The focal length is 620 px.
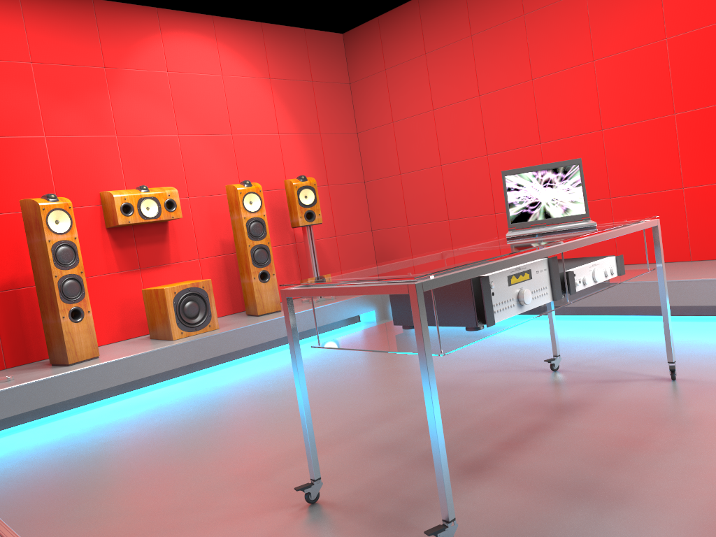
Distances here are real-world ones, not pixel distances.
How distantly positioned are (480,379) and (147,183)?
303cm

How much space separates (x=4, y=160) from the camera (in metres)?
4.07

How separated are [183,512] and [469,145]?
413 centimetres

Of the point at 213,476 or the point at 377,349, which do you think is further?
the point at 213,476

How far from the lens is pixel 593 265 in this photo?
2231 millimetres

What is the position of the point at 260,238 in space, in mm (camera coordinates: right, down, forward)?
(-752, -235, 4783)

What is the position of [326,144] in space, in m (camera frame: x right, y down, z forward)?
(-0.30, -1.20, 6.01)

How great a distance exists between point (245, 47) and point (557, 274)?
425 centimetres

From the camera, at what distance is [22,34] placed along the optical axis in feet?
13.7

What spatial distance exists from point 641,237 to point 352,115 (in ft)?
10.1

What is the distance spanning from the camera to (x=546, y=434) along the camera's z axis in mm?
2205

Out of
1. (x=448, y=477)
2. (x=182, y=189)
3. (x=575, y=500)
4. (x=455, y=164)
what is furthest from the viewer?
(x=455, y=164)

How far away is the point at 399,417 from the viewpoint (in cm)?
264

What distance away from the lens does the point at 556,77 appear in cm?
470

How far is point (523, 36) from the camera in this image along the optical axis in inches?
191

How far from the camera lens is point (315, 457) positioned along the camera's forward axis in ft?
6.31

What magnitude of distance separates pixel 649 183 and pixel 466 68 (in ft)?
5.97

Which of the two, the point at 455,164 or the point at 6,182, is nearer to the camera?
the point at 6,182

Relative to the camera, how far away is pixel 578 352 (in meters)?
3.27

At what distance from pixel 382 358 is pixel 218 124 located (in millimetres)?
2589

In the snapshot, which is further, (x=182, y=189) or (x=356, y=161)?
(x=356, y=161)

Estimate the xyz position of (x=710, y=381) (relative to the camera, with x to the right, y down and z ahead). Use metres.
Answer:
(1.42, 0.46, 2.50)

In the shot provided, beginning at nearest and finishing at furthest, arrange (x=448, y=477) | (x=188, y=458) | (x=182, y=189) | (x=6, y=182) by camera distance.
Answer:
(x=448, y=477), (x=188, y=458), (x=6, y=182), (x=182, y=189)
